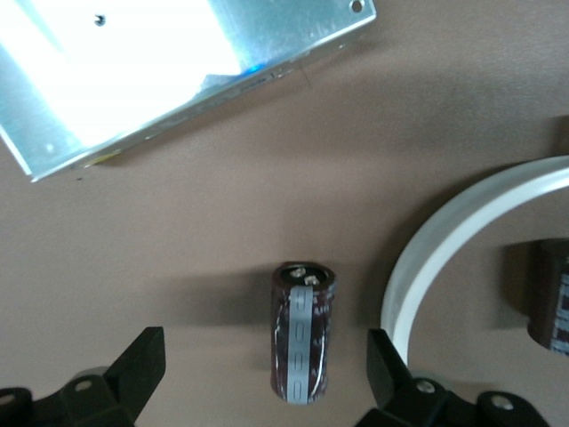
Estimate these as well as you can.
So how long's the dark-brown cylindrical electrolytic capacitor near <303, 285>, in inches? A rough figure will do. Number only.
3

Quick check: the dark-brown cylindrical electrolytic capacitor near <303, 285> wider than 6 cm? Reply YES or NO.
NO

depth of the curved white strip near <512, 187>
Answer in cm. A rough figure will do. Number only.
14

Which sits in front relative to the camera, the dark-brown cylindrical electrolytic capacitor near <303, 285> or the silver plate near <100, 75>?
silver plate

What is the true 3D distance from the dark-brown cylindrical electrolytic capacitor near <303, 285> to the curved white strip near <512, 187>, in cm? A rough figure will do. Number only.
9

